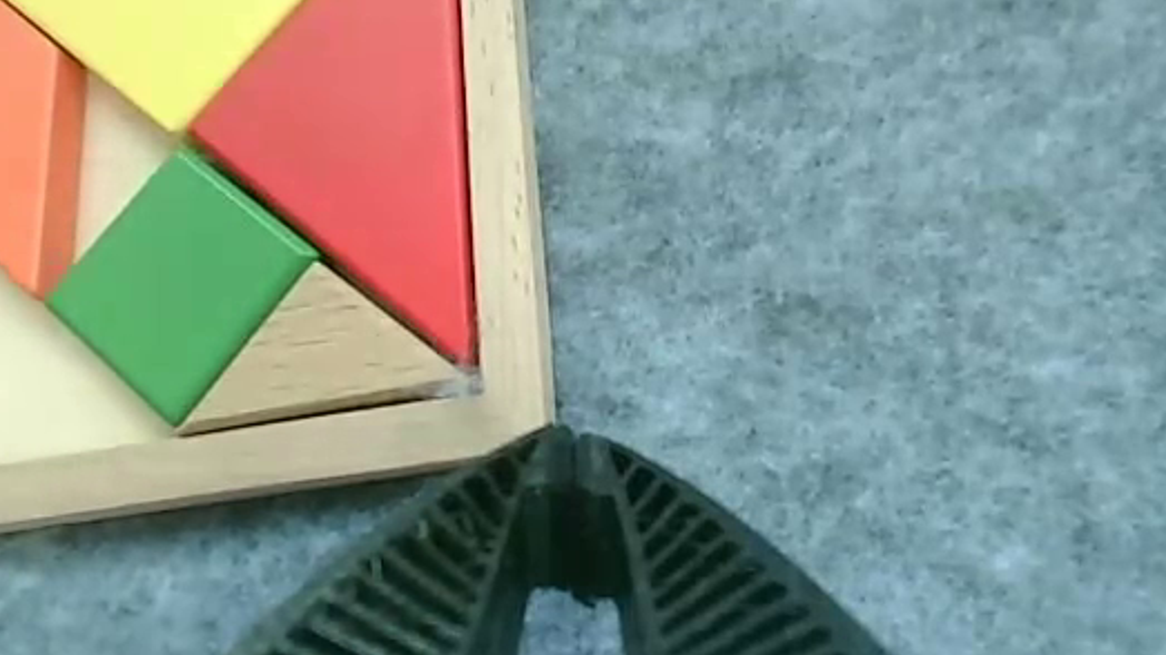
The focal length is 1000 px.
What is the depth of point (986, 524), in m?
0.136
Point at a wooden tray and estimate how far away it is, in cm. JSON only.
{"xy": [500, 132], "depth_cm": 15.9}
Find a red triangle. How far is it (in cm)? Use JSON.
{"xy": [360, 132], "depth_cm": 16.3}
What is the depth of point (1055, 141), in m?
0.151
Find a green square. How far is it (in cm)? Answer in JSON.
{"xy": [181, 277], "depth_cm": 16.0}
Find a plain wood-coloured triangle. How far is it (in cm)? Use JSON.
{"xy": [315, 357], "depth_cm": 15.2}
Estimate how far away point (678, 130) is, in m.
0.162
